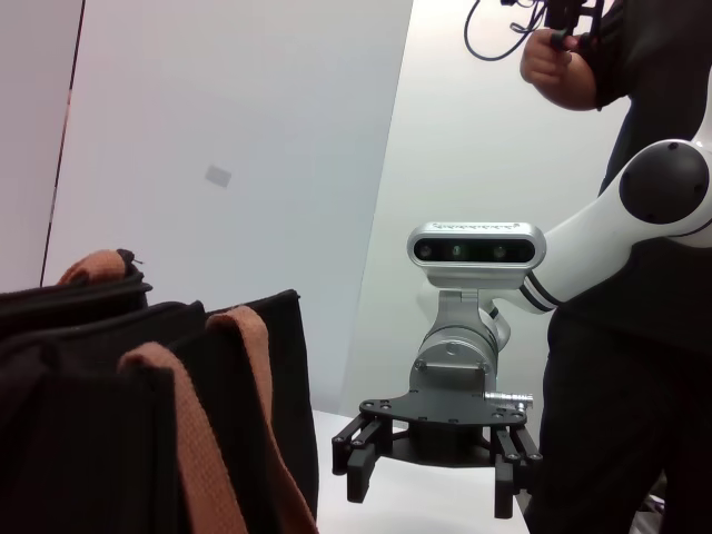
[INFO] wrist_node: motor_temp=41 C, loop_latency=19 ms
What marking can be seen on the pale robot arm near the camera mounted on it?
There are dark bands around the white arm.

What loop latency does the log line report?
The log line reports a loop latency of 19 ms.

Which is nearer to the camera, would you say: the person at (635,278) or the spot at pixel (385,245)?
Pretty sure it's the person at (635,278).

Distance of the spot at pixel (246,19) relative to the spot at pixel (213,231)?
Around 0.263 m, point to point.

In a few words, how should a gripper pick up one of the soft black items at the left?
Grasp it gently by its strap.

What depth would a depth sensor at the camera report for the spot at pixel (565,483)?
Close to 0.956 m.

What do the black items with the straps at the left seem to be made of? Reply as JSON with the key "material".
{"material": "fabric"}

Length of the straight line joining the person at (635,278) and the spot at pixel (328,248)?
Roughly 0.398 m in a straight line.

